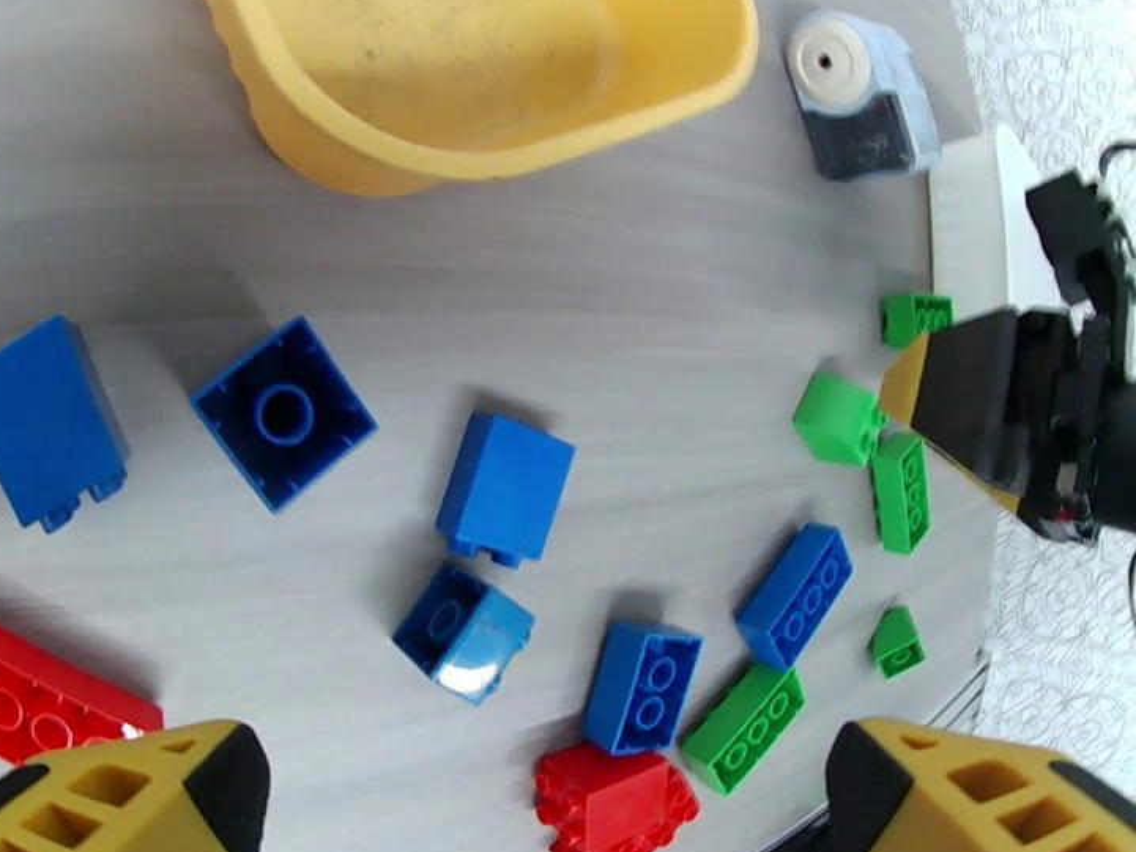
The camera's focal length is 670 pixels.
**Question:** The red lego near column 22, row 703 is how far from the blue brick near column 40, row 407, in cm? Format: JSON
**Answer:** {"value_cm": 7.9}

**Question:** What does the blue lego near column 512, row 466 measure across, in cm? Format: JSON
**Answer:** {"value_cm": 3.5}

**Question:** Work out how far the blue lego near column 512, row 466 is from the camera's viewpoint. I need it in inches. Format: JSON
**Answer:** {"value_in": 7.8}

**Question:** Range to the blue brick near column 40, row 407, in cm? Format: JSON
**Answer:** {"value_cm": 11.5}

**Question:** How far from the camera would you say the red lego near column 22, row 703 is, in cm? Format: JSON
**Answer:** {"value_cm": 12.1}

